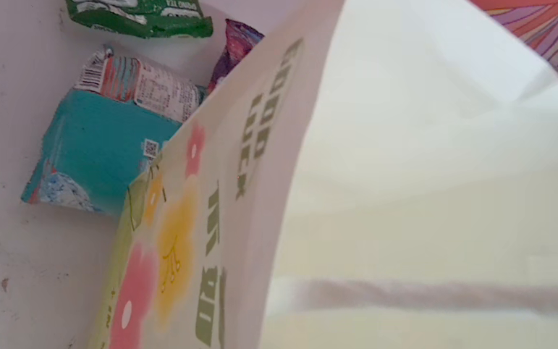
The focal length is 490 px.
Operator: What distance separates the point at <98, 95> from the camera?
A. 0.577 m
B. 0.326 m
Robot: B. 0.326 m
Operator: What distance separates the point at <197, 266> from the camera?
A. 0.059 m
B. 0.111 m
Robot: B. 0.111 m
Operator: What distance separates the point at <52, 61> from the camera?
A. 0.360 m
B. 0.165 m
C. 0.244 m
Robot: A. 0.360 m
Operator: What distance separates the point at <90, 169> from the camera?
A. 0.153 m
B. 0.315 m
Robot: B. 0.315 m
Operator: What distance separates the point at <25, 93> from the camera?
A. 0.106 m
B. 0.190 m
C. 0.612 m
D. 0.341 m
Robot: D. 0.341 m
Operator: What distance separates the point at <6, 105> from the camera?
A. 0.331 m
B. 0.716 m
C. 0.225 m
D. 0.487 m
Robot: A. 0.331 m
